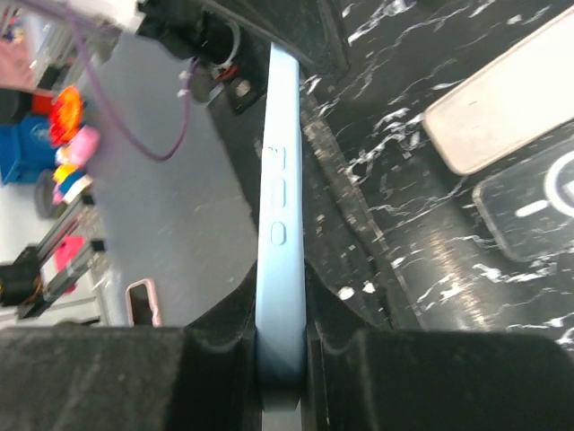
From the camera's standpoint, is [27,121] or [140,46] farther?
[27,121]

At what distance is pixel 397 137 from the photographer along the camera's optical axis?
0.360m

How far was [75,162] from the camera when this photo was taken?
0.736 metres

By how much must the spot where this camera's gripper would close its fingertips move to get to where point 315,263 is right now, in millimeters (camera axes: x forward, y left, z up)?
(269, -34, -33)

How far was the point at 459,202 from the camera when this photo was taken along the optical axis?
0.324m

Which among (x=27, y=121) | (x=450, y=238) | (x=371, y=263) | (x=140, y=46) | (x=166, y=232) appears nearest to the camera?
(x=450, y=238)

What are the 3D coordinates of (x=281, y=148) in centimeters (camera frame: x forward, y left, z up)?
(11.3, 0.2, 2.3)

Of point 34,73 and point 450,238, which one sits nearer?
point 450,238

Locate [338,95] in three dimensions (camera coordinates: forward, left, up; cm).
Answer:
(40.2, -5.8, 14.1)

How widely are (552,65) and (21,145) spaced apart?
7.658 ft

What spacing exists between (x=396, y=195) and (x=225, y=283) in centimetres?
27.3

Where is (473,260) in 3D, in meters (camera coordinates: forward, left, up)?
(0.316, -0.168, -0.038)

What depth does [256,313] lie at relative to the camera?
0.087 meters

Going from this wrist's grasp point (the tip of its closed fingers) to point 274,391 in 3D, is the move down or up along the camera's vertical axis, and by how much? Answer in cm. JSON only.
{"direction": "down", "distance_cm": 1.9}

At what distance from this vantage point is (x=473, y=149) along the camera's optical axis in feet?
1.029

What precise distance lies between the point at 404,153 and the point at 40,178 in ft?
7.603

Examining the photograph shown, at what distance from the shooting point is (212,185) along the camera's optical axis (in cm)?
52.5

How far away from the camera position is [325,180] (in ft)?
1.358

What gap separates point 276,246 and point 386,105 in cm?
32.1

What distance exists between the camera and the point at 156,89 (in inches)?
24.26

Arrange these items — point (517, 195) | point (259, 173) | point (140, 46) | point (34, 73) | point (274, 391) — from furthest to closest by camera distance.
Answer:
1. point (34, 73)
2. point (140, 46)
3. point (259, 173)
4. point (517, 195)
5. point (274, 391)

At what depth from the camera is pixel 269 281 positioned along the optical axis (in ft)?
0.286

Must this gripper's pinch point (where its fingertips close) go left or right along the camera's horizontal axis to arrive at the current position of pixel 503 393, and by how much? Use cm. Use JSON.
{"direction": "right", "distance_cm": 2.1}

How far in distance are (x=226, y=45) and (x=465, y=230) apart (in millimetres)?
380

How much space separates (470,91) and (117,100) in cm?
64.3

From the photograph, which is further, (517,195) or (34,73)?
(34,73)

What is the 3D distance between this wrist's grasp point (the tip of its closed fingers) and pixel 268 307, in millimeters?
66
